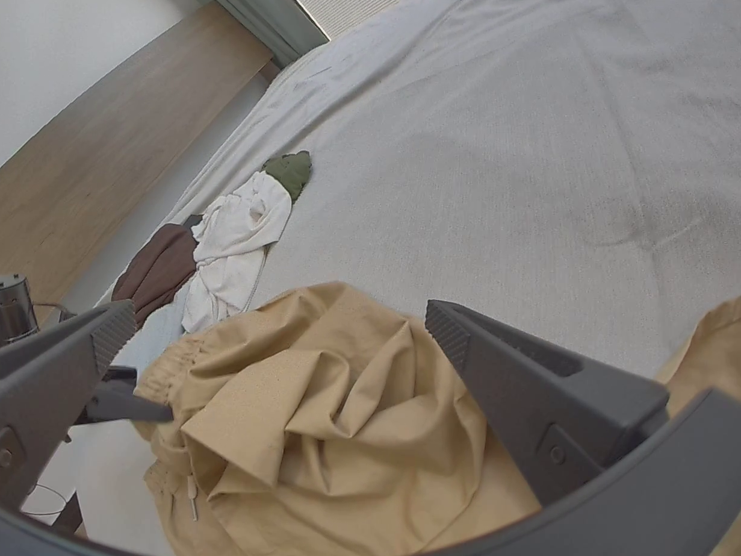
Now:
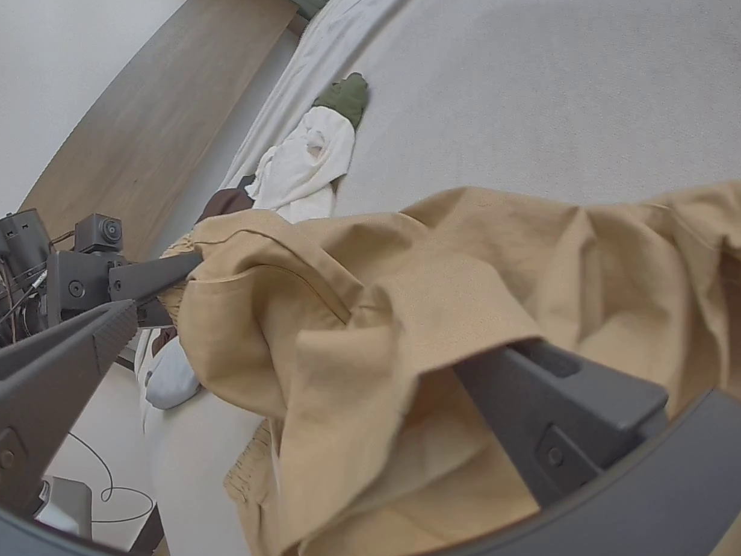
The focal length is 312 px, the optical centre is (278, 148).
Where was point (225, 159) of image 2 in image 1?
[176, 189]
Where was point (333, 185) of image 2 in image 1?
[265, 248]
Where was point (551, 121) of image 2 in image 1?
[428, 246]
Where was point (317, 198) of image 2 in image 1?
[250, 257]
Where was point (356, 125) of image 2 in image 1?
[294, 199]
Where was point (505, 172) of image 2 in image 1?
[387, 276]
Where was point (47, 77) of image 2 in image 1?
[21, 73]
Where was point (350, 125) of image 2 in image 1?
[289, 198]
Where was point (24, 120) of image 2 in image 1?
out of view
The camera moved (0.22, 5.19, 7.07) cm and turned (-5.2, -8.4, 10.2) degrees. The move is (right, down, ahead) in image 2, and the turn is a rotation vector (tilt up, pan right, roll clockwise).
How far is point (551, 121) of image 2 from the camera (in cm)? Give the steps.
Match in image 1: (428, 246)
Lens distortion: too large to triangulate
Depth by eye ≈ 15.6 cm
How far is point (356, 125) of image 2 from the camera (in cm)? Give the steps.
Match in image 1: (294, 199)
Lens distortion: small
With the camera's turn undone = (294, 199) rotated by (5.2, 8.4, -10.2) degrees = (346, 163)
Parallax in y = 163 - 125 = 38 px
Pixels from centre = 163 - 148 = 15 px
Depth = (focal length * move down - pixels from centre * move ahead) / parallax = (312 * 5.19 - 15 * 7.07) / 38 = (1619.28 - 106.05) / 38 = 1513.23 / 38 = 39.8 cm
